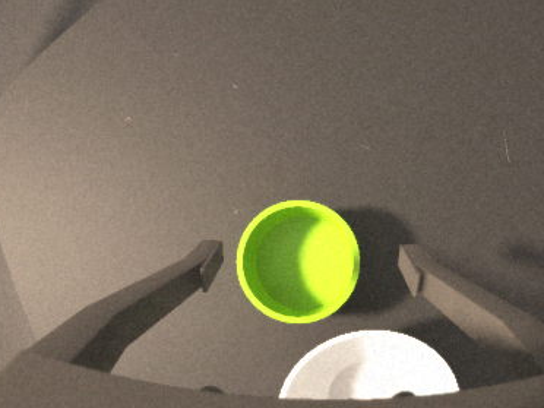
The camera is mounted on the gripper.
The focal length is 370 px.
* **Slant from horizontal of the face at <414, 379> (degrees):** 47
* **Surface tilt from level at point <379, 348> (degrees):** 51
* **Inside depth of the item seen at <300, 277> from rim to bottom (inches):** 1.0
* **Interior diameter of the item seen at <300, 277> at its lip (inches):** 2.3
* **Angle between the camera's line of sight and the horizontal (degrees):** 74
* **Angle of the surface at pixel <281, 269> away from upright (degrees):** 90
